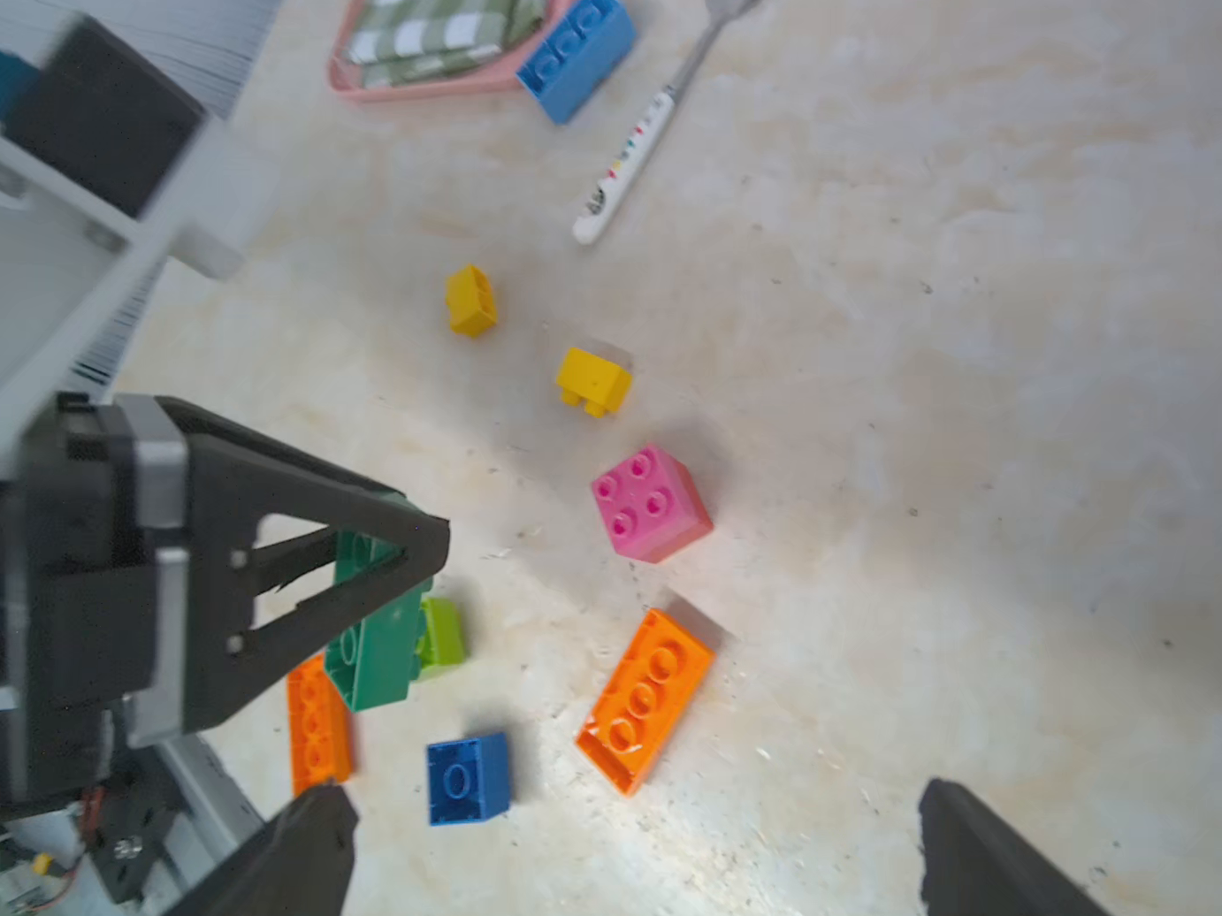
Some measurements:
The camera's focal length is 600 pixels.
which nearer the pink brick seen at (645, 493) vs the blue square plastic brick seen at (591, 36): pink brick
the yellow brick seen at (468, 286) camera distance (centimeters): 32.7
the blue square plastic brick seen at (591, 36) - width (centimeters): 3.8
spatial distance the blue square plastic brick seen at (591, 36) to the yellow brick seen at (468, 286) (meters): 0.140
